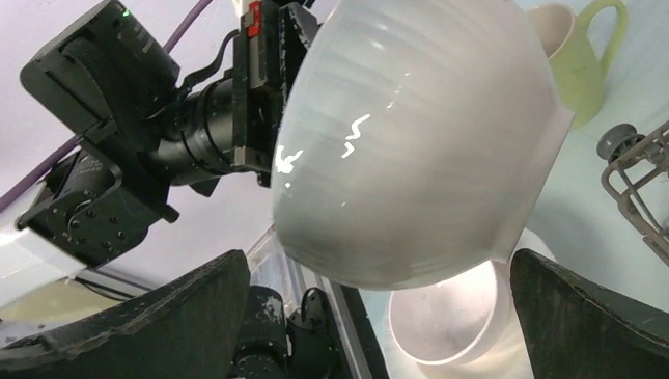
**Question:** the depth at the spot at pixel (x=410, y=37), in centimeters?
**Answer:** Around 11.1 centimeters.

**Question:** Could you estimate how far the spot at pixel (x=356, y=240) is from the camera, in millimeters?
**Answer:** Somewhere near 124 millimeters.

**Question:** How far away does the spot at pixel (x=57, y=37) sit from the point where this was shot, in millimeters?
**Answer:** Looks like 256 millimeters.

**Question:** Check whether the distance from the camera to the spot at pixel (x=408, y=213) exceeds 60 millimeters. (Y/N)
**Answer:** Y

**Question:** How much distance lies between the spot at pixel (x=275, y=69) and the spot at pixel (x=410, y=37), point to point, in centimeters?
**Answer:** Estimated: 14.5 centimeters.

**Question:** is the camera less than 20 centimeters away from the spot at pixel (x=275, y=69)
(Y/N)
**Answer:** N

